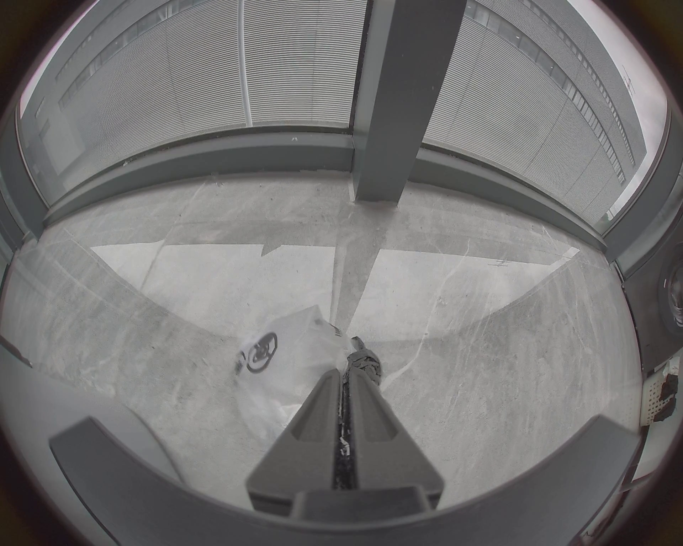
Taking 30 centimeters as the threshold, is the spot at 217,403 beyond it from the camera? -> No.
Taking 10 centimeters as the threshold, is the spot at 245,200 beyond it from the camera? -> Yes.
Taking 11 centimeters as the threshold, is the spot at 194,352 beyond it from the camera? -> Yes.
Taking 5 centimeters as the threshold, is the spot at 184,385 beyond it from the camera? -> Yes.
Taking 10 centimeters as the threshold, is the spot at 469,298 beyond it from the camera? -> Yes.
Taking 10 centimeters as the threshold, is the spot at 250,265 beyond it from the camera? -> Yes.
